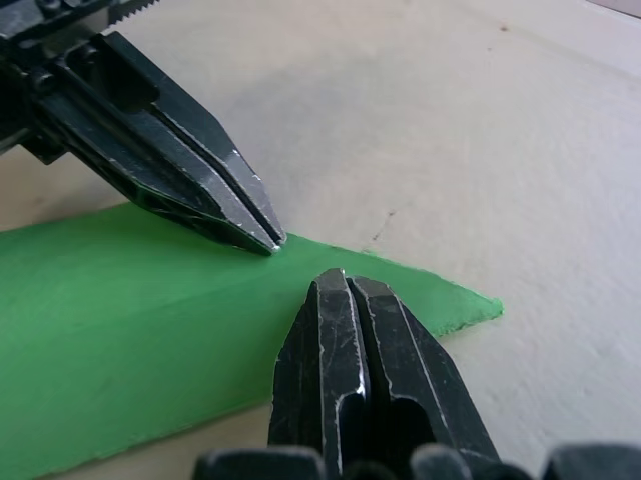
how far is the point located at (119, 340) from the surface at (348, 266) in real life
Report lengths in inches. Digits only. -> 2.5
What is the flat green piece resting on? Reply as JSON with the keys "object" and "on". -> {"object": "flat green piece", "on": "pale surface"}
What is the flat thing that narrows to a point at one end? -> It is a green piece of thin material, perhaps paper, foam or cloth.
Depth reading at the point located at (119, 340), in inches? Digits only. -> 4.0
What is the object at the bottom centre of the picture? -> A black gripper jaw
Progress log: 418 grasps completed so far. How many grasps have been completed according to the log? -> 418 grasps
